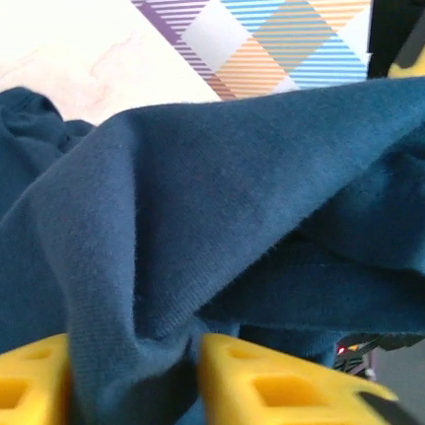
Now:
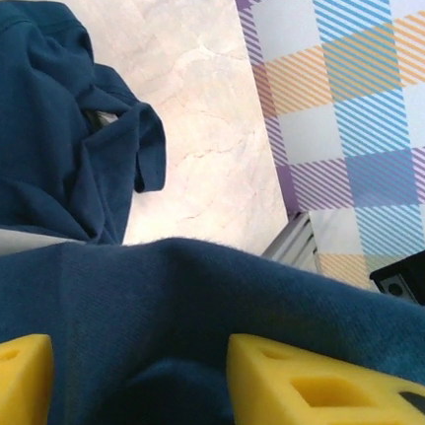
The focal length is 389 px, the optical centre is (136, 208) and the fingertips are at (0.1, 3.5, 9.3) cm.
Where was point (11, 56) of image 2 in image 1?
out of view
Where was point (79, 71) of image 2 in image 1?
[52, 127]
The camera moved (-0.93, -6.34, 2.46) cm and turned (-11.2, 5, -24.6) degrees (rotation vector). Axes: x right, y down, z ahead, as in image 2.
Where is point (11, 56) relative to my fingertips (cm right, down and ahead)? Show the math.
In image 1: out of view, so can't triangulate
Estimated depth ≈ 24.9 cm
Right of the camera = (x - centre x) * depth / focal length = (11 - 136) * 24.9 / 389 = -8.0 cm
Down from the camera = (y - centre y) * depth / focal length = (56 - 208) * 24.9 / 389 = -9.7 cm
From the fingertips = (right, down, depth) - fingertips = (-8.0, -9.7, 24.9) - (0.1, 3.5, 9.3) = (-8.1, -13.2, 15.6) cm
Is that point where the fingertips would close? no
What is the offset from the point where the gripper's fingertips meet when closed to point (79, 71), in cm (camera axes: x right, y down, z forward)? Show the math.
In image 1: (52, 127)
Lens distortion: small
With the camera's turn undone = (52, 127) rotated by (11.2, -5, 24.6) degrees = (72, 4)
Parallax in y = 4 - 71 = -67 px
Pixels from centre = 4 - 208 = -204 px
Depth = (focal length * move down - pixels from centre * move ahead) / parallax = (389 * (-6.34) - (-204) * 2.46) / (-67) = (-2466.26 - (-501.84)) / (-67) = -1964.42 / (-67) = 29.3 cm
Right of the camera = (x - centre x) * depth / focal length = (79 - 136) * 29.3 / 389 = -4.3 cm
Down from the camera = (y - centre y) * depth / focal length = (71 - 208) * 29.3 / 389 = -10.3 cm
From the fingertips = (right, down, depth) - fingertips = (-4.3, -10.3, 29.3) - (0.1, 3.5, 9.3) = (-4.4, -13.8, 20.0) cm
Is that point where the fingertips would close? no
